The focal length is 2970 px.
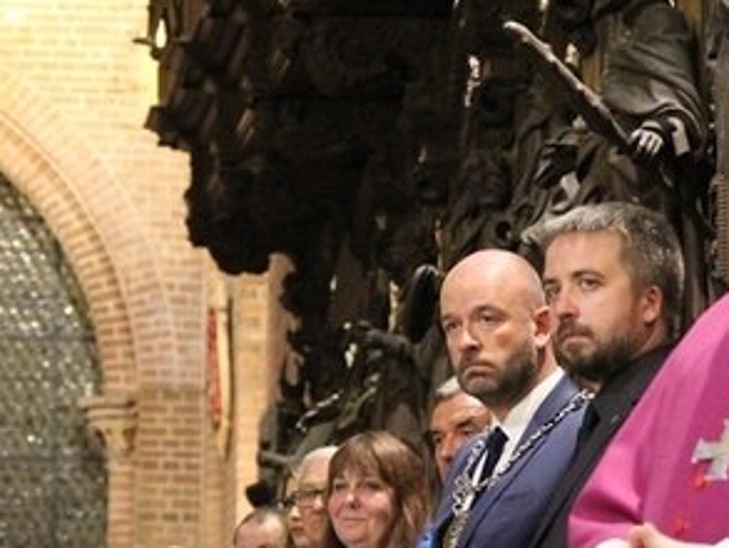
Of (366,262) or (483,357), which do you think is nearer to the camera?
(483,357)

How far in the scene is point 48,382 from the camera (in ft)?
82.3

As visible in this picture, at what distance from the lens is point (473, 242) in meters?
11.5

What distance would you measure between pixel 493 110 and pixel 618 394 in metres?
6.69

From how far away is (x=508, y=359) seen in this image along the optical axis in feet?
19.0

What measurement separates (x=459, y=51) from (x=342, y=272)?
4.90 m

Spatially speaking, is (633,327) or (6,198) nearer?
(633,327)

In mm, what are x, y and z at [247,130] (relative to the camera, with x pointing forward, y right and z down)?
(15931, -624, -765)

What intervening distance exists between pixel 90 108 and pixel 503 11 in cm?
1326

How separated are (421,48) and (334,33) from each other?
44 cm

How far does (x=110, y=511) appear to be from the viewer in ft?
80.7

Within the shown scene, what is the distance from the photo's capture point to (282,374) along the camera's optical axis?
19190mm

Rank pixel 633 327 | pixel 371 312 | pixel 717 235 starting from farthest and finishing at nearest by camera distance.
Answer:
pixel 371 312 > pixel 717 235 > pixel 633 327

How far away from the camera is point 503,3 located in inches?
483

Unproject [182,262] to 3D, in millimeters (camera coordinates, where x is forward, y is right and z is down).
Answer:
(25134, -1529, -94)

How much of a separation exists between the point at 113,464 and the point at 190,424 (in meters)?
0.72

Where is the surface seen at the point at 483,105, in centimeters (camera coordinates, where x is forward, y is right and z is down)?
(1169, 47, -66)

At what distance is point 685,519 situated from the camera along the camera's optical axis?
12.9 feet

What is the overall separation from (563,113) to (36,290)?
15877 mm

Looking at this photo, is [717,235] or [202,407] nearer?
[717,235]

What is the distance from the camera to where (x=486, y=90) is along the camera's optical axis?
11.7m

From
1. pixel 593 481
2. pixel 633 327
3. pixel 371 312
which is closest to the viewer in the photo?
pixel 593 481

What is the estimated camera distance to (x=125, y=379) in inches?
982
